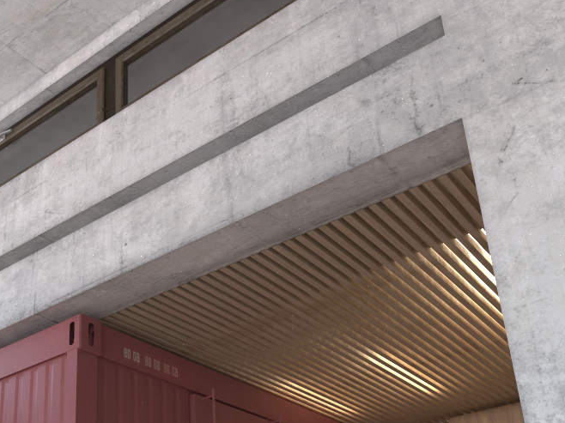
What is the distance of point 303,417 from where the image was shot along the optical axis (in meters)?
6.17

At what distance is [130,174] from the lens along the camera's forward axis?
447 centimetres

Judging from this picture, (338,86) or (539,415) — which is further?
(338,86)

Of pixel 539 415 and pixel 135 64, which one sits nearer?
pixel 539 415

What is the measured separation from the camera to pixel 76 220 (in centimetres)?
468

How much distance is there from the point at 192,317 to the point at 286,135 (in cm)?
148

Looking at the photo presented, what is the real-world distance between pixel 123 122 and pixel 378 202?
5.76ft

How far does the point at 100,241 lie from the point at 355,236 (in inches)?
58.2

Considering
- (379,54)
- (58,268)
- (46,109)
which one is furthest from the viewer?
(46,109)

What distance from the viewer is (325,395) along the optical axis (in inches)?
243

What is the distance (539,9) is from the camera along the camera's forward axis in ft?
10.9

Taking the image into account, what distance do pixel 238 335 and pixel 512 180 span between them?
2.47m

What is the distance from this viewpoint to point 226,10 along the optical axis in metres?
4.72

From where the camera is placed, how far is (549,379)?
2618mm

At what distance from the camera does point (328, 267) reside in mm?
4305

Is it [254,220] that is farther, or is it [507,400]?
[507,400]

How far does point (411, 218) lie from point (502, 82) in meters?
0.91

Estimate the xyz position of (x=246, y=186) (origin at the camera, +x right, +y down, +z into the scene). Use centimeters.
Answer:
(-18, -12, 386)

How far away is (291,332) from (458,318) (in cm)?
110

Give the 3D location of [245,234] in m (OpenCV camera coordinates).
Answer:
(-0.19, 0.12, 3.92)

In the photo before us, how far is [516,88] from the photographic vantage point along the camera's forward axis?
3216mm

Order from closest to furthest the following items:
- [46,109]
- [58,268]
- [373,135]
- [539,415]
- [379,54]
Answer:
[539,415] < [373,135] < [379,54] < [58,268] < [46,109]

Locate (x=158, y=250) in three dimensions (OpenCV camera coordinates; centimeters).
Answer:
(-67, 20, 405)
